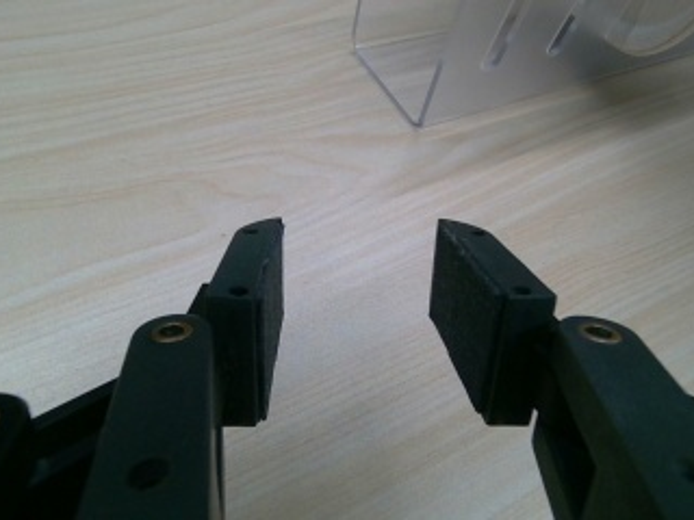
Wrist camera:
The surface at [512, 180] appears at a camera distance of 21.2 cm.
In camera coordinates, the surface at [432, 94] has a depth of 20.5 cm.
In this image, the depth of the surface at [456, 354] is roughly 10.0 cm.
The surface at [421, 356] is at a depth of 15.8 cm.
Looking at the surface at [315, 458] and the surface at [423, 276], what sits nearer the lens is the surface at [315, 458].
